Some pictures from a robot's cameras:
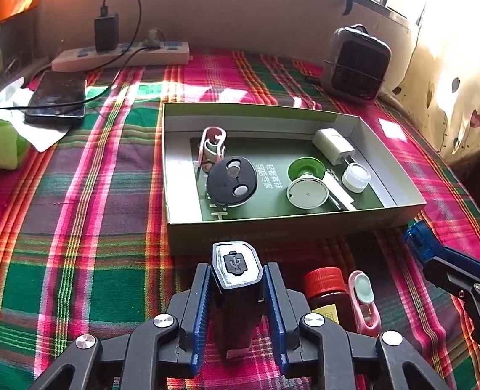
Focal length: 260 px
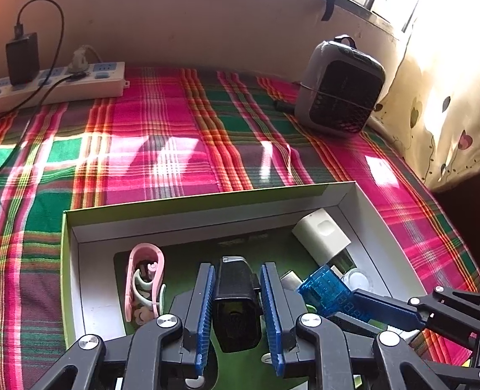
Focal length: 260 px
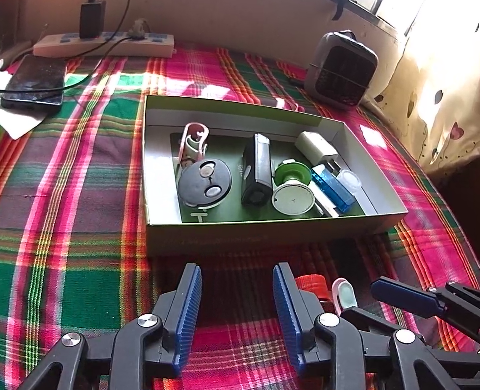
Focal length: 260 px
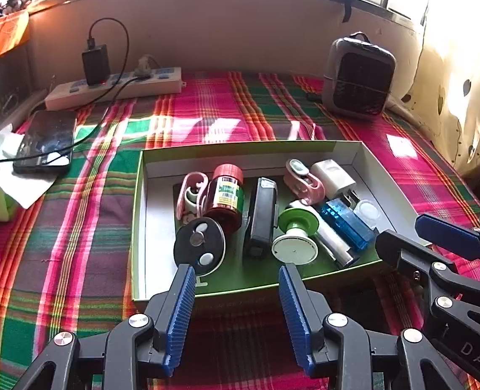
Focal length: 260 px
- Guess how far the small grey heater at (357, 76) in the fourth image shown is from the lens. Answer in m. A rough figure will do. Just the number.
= 0.35
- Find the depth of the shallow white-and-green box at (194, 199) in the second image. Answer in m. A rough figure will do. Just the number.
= 0.17
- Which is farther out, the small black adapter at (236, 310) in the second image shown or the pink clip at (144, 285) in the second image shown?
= pink clip
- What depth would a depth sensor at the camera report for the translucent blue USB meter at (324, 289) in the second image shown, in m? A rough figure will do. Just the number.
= 0.16
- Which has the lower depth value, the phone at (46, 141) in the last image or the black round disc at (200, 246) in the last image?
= black round disc
